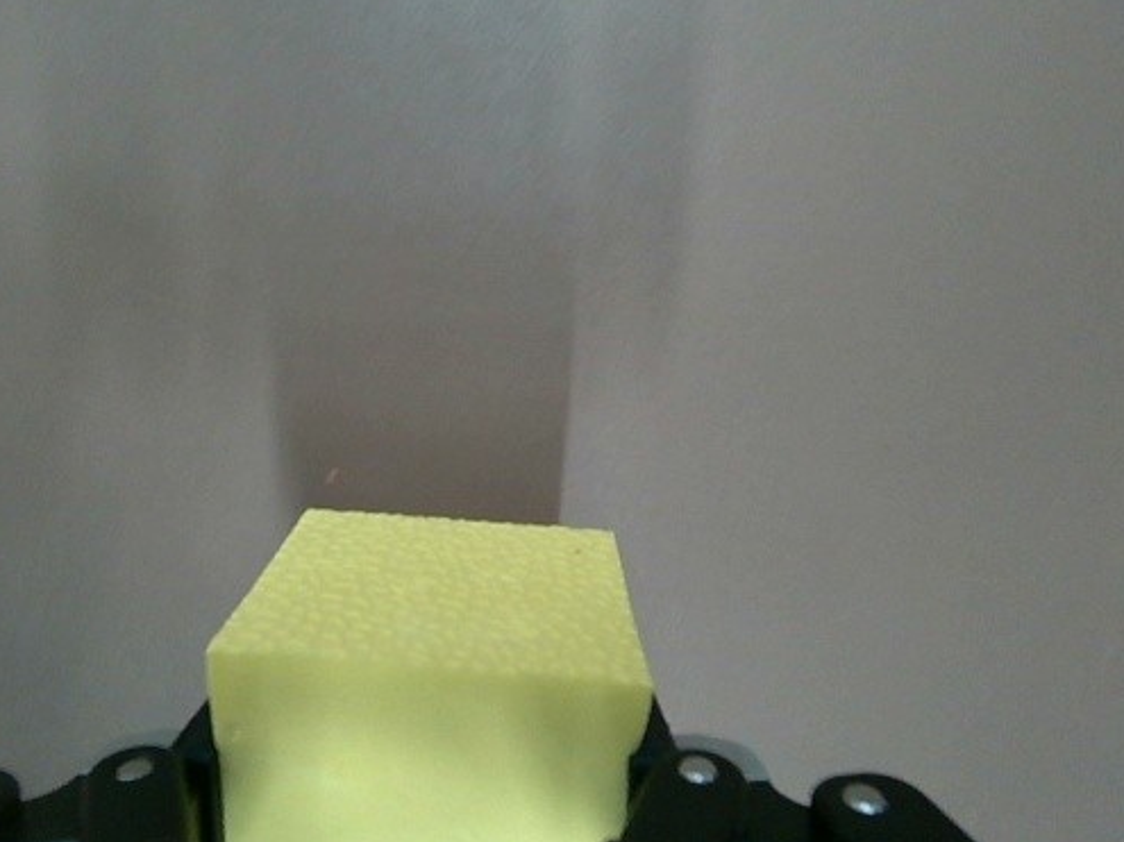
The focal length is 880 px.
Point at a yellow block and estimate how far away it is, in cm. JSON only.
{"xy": [430, 684], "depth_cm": 11.6}
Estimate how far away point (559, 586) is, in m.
0.144
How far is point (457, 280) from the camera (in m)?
0.210
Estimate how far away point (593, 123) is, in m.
0.206
